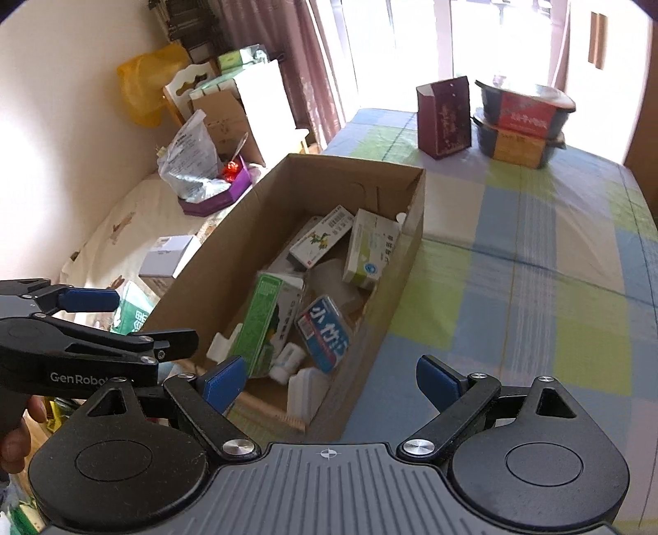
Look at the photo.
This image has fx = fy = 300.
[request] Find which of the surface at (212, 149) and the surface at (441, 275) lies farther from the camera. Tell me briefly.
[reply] I'd go with the surface at (212, 149).
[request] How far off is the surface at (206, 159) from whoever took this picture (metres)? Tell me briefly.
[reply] 1.081 m, roughly.
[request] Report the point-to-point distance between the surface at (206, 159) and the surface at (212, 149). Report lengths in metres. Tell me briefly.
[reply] Best guess: 0.047 m.
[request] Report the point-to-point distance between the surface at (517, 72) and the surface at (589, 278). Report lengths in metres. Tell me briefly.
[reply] About 1.521 m.
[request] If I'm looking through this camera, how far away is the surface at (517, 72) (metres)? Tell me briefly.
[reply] Depth: 1.125 m.
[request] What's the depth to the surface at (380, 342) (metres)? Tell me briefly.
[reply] The surface at (380, 342) sits about 0.354 m away.
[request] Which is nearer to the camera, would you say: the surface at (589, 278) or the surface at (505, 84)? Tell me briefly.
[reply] The surface at (589, 278) is nearer the lens.
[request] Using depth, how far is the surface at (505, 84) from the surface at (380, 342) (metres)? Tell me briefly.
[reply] About 0.513 m, straight-line.
